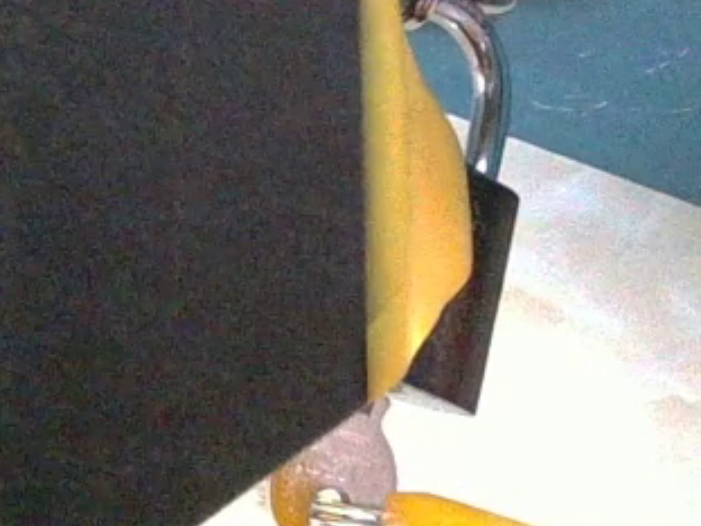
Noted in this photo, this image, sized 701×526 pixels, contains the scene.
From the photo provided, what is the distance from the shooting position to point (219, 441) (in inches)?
2.19

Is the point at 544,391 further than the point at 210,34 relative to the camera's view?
Yes

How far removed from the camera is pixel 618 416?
0.501 feet

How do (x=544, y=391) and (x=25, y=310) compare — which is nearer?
(x=25, y=310)

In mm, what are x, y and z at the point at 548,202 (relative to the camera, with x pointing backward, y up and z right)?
(-155, 11, 33)

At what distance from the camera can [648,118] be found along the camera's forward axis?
0.132 meters

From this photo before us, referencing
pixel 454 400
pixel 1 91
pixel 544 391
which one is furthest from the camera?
pixel 544 391

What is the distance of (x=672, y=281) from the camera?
158mm

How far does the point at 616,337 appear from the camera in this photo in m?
0.155

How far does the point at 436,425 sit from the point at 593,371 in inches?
1.11

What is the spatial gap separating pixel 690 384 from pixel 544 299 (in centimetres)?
2.8

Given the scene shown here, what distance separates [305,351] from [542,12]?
67mm

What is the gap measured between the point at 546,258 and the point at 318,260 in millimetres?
97

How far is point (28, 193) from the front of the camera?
0.046m

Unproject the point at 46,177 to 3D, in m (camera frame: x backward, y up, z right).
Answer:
(-0.046, 0.005, -0.016)

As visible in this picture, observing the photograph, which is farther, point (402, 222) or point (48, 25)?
point (402, 222)

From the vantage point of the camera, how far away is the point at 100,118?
49 mm

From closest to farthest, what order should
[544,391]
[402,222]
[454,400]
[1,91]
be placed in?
[1,91] → [402,222] → [454,400] → [544,391]

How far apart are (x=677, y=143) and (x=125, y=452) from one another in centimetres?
10.9

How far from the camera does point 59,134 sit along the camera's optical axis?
47mm

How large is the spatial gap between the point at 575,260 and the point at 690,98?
4.0cm

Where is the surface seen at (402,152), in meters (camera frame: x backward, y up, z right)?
(-0.071, 0.009, 0.004)

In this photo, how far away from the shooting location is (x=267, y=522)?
14.0cm
